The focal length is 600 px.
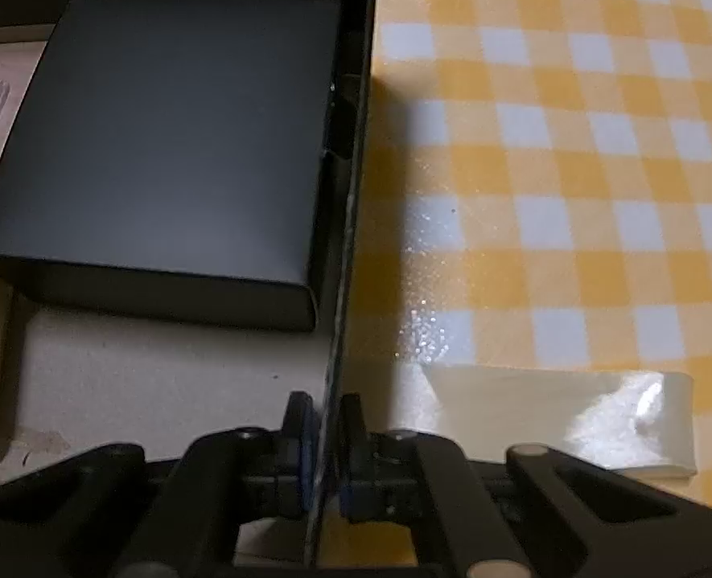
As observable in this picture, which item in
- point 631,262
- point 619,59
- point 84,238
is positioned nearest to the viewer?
point 84,238

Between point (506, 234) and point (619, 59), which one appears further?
point (619, 59)

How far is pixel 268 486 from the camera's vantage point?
89mm

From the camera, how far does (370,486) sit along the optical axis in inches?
3.58

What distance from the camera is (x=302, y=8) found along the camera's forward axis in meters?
0.167

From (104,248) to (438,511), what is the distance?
0.109m

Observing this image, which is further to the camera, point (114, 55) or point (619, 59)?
point (619, 59)

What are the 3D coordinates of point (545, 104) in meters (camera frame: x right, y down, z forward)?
(0.072, -0.069, 0.210)

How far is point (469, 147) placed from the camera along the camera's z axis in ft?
0.665

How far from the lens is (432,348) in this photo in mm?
181

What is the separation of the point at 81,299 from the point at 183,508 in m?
0.115

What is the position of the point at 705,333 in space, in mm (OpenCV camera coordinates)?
(125, 17, 188)

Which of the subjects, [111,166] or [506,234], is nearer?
[111,166]

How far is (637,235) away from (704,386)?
0.059 m

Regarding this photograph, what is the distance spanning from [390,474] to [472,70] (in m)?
0.168

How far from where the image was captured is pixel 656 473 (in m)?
0.165

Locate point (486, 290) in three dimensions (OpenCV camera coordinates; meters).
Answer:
(0.041, 0.001, 0.188)

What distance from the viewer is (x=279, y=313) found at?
0.160 metres

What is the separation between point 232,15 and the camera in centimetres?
16.6

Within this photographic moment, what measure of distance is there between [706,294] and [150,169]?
0.626ft

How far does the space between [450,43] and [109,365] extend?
16.9 cm

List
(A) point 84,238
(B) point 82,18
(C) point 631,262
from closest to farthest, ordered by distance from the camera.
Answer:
(A) point 84,238, (B) point 82,18, (C) point 631,262

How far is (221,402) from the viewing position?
0.172 meters
